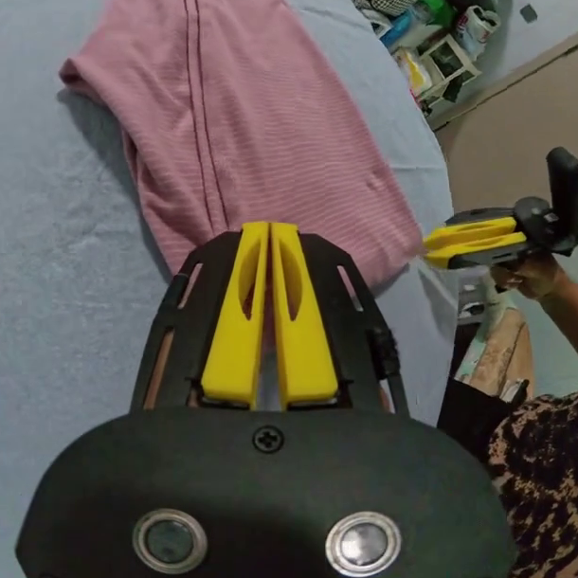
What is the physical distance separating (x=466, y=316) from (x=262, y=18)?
80.43 inches

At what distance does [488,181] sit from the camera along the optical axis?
1.754 meters

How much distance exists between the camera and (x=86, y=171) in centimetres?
15.2

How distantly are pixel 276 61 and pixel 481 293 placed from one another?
1.743m

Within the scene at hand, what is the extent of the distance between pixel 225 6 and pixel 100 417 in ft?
1.403

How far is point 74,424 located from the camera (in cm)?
14.3

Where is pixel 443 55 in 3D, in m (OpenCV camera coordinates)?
(1.123, -1.493, 1.182)

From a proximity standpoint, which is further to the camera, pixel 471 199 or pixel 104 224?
pixel 471 199

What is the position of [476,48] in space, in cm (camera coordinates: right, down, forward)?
(129.9, -144.7, 102.0)

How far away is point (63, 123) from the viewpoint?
0.452 ft

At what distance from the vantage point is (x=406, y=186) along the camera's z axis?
13.68 inches

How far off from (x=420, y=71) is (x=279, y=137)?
181.3cm

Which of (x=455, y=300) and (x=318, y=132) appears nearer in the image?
(x=318, y=132)

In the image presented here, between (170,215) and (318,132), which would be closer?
(170,215)

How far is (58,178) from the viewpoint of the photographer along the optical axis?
14.0 centimetres

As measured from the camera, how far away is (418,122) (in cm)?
40.5

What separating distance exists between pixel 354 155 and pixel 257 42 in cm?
18.0

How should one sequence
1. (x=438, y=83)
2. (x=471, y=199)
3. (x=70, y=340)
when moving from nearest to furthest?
(x=70, y=340) < (x=438, y=83) < (x=471, y=199)

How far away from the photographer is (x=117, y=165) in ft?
0.542

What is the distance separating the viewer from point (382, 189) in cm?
29.5

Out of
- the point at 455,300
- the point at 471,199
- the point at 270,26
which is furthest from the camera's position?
the point at 471,199

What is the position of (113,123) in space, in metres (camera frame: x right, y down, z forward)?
(-0.145, -0.129, 0.160)

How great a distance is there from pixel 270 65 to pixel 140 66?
0.144 metres
